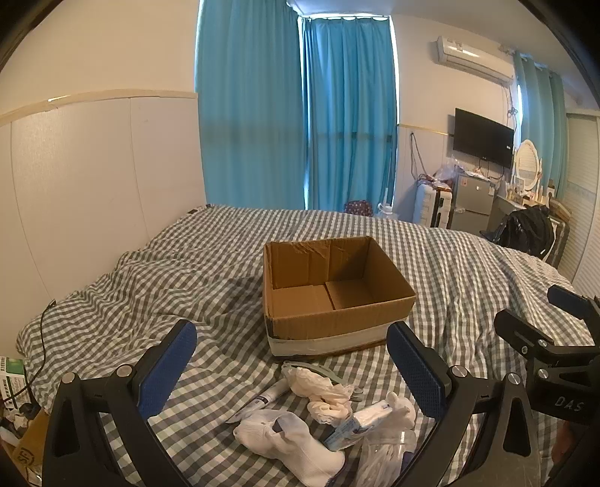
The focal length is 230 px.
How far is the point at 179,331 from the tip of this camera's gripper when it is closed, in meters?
0.064

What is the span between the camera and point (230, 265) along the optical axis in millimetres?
547

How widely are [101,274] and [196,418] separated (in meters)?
0.528

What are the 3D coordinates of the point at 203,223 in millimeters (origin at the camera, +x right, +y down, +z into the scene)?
(-300, -114, 751)

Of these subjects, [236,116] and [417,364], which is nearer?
[417,364]

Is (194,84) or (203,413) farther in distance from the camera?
(194,84)

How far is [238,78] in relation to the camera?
0.978m

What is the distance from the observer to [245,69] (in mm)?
1006

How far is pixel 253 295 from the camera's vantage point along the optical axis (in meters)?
0.458

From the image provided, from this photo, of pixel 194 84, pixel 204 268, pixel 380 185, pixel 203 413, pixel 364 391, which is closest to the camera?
pixel 203 413

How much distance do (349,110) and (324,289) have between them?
220.1 centimetres

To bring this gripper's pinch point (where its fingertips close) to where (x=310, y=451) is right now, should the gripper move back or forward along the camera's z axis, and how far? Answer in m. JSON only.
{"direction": "forward", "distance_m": 0.040}

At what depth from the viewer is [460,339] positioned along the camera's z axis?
315 millimetres

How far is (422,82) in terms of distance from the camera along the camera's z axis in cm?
147.4

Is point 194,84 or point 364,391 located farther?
point 194,84

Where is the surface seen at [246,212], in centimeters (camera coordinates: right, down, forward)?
(-16.3, -16.1, 82.6)

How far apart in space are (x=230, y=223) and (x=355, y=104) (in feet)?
6.687

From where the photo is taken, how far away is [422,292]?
17.46 inches

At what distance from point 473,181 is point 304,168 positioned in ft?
5.525

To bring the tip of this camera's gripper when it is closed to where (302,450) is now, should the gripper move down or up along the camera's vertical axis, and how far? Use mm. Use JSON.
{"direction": "down", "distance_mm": 157}

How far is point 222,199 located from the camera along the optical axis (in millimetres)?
1150

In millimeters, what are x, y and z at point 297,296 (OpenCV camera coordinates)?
(14, 80, 461)

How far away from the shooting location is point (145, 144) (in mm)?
560

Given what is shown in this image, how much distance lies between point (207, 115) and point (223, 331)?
97.1 cm

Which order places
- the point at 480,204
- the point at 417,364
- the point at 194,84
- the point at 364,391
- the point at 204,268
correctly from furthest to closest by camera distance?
the point at 480,204 > the point at 194,84 > the point at 204,268 > the point at 364,391 > the point at 417,364

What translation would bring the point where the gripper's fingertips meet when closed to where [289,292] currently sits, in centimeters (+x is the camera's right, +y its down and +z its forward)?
(-0.4, 3.8, 33.9)

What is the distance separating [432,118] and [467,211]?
95.5 centimetres
